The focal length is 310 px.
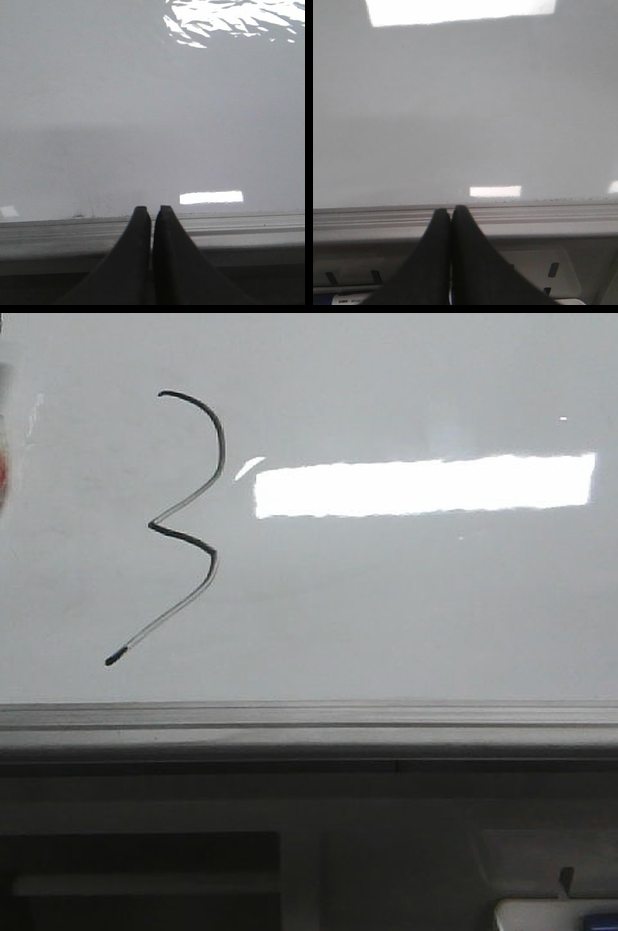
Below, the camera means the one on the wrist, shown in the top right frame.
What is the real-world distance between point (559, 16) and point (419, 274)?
205mm

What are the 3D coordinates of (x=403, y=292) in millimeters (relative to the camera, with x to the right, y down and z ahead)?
(-13, 29, 65)

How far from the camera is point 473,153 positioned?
0.715ft

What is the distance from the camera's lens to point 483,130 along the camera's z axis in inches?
8.63

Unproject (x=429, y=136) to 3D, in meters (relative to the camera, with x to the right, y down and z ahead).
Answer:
(-0.025, -0.011, 0.218)

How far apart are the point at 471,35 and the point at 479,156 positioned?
0.276 ft

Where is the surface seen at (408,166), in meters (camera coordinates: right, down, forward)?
(-0.040, 0.010, 0.216)

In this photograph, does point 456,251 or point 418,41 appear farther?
point 418,41

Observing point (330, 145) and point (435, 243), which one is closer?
point (435, 243)

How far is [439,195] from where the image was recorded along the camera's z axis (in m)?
0.21

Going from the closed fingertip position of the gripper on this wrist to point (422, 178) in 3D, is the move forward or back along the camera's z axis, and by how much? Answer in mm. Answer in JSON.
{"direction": "forward", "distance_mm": 98}

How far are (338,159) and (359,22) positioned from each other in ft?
0.32

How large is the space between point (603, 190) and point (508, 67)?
107 mm

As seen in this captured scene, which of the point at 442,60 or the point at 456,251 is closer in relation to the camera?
the point at 456,251

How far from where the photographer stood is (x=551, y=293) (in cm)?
30.0

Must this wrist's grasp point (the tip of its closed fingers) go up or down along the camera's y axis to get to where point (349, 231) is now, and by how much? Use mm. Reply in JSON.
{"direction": "down", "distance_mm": 24}

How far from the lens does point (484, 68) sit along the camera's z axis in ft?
0.72

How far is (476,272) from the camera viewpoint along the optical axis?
74 mm

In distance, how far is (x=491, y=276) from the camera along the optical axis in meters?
0.07

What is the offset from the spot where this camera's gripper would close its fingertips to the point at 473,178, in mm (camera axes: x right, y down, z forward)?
(10, -11, 99)

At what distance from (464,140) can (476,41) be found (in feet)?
0.23

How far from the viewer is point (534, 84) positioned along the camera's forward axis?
220 mm

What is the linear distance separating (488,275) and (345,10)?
0.682ft

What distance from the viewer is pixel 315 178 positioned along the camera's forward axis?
0.21 meters

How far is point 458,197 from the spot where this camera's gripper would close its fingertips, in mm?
97
